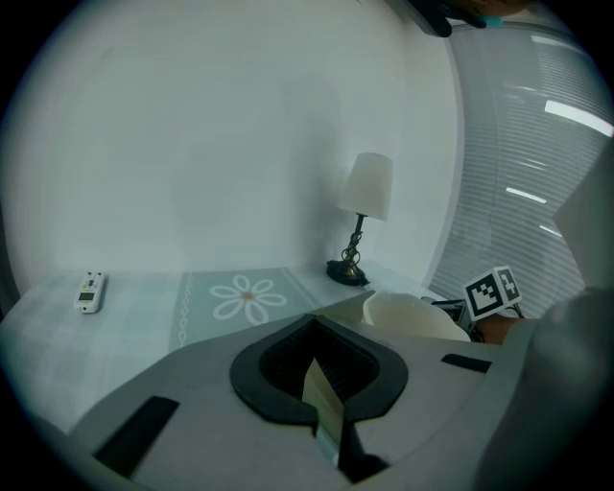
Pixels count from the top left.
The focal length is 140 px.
> i need the depth for pixel (350, 274)
Roughly is fine.
42 centimeters
> depth from camera for pixel (318, 199)
Roughly is fine.
42 centimeters
> distance camera pixel (385, 162)
Roughly is fine.
33 centimeters
> Let me know the depth of pixel (386, 266). Roughly is fine.
63 centimeters
> Does pixel (240, 313) appear closer to the camera than pixel (287, 206) in this picture?
Yes
